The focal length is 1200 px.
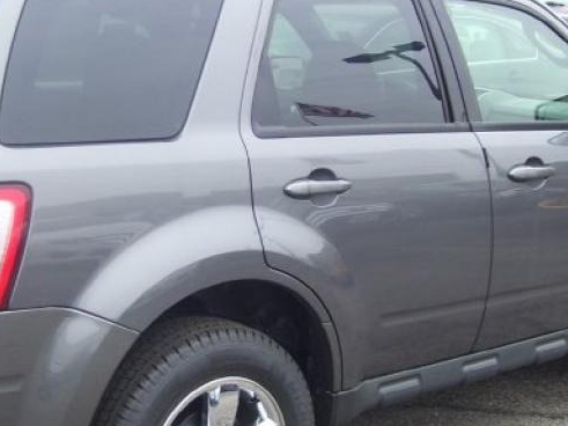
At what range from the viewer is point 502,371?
4272 mm

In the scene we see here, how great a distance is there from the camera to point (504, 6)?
440 cm

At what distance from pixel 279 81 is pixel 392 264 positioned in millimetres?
670

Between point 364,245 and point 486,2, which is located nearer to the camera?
point 364,245

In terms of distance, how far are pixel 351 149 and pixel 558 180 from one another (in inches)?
38.2

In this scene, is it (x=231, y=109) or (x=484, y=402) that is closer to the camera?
(x=231, y=109)

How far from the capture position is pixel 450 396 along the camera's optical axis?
16.6 ft

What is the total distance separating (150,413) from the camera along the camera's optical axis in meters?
3.13

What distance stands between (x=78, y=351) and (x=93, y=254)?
0.82ft

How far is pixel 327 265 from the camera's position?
353 cm

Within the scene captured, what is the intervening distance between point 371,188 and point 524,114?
0.96 meters

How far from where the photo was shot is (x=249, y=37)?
350 cm

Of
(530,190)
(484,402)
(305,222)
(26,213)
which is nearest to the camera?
(26,213)

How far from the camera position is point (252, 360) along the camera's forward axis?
336 centimetres

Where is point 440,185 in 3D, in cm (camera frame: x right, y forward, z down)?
(50, 387, -9)

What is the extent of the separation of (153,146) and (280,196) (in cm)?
43

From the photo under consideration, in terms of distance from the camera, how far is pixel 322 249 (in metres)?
3.51

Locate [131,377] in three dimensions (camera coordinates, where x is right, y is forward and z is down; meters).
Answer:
(-0.40, 3.15, 0.43)

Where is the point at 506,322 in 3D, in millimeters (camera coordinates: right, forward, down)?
(767, 4193, 378)

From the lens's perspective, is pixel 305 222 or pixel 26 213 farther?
pixel 305 222

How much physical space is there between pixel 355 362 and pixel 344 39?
1.01 m

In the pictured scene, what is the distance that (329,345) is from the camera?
11.9ft

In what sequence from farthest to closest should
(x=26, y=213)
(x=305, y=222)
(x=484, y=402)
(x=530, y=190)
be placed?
(x=484, y=402), (x=530, y=190), (x=305, y=222), (x=26, y=213)
